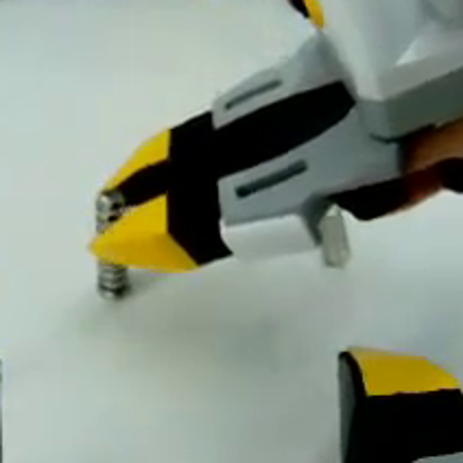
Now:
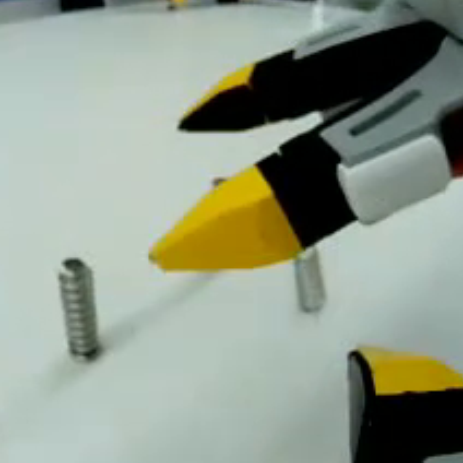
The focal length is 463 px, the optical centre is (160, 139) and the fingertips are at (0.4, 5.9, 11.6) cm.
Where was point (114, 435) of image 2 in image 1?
[130, 393]
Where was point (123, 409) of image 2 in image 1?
[140, 365]
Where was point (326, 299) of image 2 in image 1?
[351, 254]
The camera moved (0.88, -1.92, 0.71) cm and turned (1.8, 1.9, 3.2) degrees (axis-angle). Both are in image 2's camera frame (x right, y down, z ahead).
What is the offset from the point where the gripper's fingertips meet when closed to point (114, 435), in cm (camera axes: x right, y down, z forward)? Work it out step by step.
Same point in image 1: (130, 393)
Lens distortion: too large to triangulate
Depth by eye ≈ 17.1 cm
Right of the camera ≈ -2.0 cm
Down from the camera ≈ 12.9 cm
Offset = (right, down, depth) - fingertips = (-2.0, 12.9, 17.1) - (0.4, 5.9, 11.6) = (-2.4, 7.0, 5.5) cm
Is that point where the fingertips would close? no
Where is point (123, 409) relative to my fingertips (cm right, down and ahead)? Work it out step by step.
Same point in image 1: (140, 365)
Lens distortion: too large to triangulate
Depth by eye ≈ 18.4 cm
Right of the camera ≈ -1.7 cm
Down from the camera ≈ 12.2 cm
Offset = (right, down, depth) - fingertips = (-1.7, 12.2, 18.4) - (0.4, 5.9, 11.6) = (-2.1, 6.3, 6.8) cm
Is that point where the fingertips would close? no
